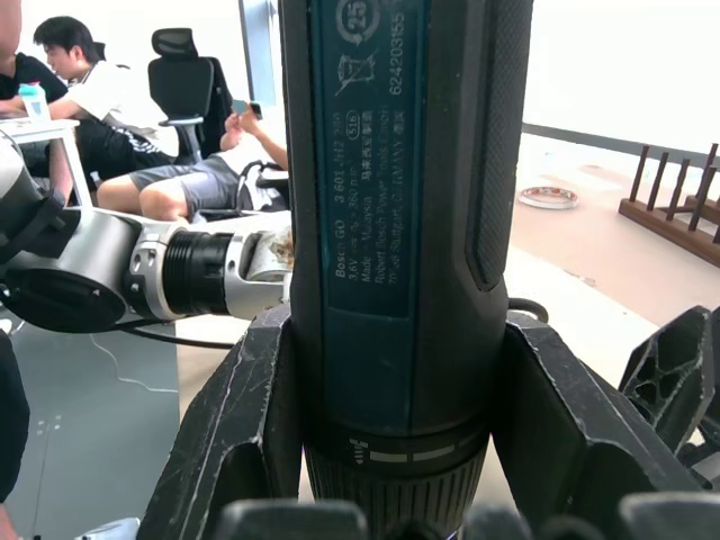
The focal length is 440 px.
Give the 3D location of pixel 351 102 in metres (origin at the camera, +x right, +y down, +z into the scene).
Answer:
(-0.001, -0.022, 0.060)

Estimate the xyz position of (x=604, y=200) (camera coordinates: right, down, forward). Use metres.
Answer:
(0.384, -0.102, 0.699)

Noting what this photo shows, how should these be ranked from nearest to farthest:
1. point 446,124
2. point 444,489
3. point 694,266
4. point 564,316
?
1. point 446,124
2. point 444,489
3. point 564,316
4. point 694,266

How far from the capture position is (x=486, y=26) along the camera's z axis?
0.06m

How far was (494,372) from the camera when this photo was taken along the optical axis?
0.08 m

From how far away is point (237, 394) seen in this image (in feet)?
0.21

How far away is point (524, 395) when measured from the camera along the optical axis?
7.2 centimetres

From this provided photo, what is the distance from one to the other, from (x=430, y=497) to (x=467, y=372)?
0.088 feet

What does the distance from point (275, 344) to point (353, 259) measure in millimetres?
22

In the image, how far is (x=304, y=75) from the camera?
6.1 cm

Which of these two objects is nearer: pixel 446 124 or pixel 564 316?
pixel 446 124

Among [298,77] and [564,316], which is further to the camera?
[564,316]

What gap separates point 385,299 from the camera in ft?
0.21

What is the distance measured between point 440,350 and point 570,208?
2.238 ft

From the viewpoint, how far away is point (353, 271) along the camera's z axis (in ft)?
0.21

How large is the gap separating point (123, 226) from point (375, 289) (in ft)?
0.90

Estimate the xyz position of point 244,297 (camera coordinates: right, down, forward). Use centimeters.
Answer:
(-7.6, 2.1, 28.6)

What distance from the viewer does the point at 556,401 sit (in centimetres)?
6.2

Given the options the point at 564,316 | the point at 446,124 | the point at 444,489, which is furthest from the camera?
the point at 564,316

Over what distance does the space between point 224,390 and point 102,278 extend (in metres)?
0.24

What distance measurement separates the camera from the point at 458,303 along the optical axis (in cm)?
6.5

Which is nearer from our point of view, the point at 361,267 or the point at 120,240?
the point at 361,267

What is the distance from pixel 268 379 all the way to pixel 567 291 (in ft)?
1.42
